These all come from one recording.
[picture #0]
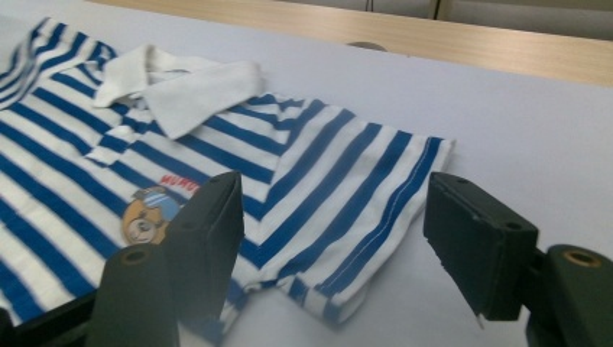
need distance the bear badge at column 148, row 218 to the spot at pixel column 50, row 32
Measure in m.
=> 0.244 m.
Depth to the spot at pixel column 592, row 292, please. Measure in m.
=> 0.053 m.
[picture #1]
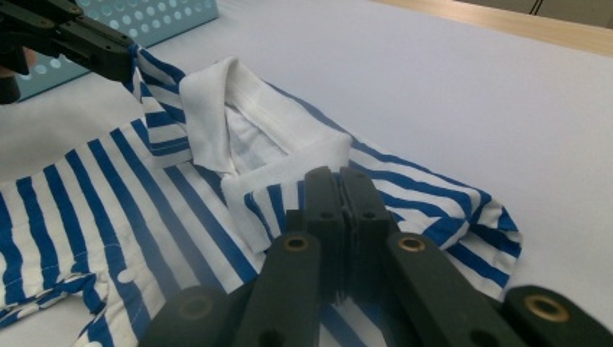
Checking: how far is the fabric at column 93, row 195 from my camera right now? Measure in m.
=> 0.228 m.
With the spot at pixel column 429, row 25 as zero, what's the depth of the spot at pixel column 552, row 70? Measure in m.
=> -0.082 m.
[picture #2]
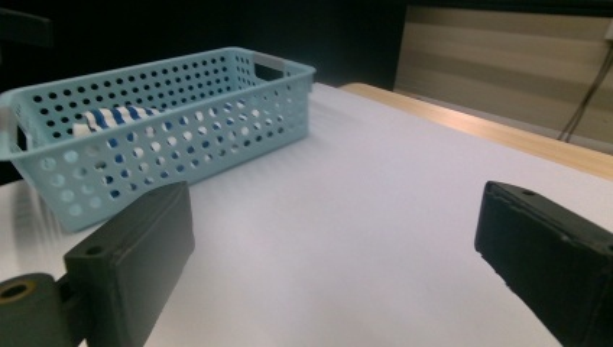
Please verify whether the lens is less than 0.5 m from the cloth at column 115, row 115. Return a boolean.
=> True
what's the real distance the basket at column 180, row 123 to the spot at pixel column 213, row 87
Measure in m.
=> 0.228 m.
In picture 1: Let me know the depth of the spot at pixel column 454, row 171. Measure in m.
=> 0.202 m.
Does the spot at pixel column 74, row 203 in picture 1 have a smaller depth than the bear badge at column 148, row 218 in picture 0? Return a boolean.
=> False
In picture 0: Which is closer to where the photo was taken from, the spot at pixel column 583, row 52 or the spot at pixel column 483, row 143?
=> The spot at pixel column 483, row 143.
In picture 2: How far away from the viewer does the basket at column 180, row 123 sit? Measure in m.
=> 0.286 m.
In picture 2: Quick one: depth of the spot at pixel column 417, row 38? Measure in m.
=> 1.454 m.
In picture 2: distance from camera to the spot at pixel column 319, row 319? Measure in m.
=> 0.195 m.
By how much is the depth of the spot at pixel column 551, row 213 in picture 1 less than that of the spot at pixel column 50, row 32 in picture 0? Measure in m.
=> 0.111 m.
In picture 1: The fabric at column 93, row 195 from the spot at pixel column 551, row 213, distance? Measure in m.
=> 0.297 m.
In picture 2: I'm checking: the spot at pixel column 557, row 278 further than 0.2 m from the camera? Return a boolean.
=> False
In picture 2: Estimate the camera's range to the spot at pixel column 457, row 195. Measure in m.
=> 0.287 m.
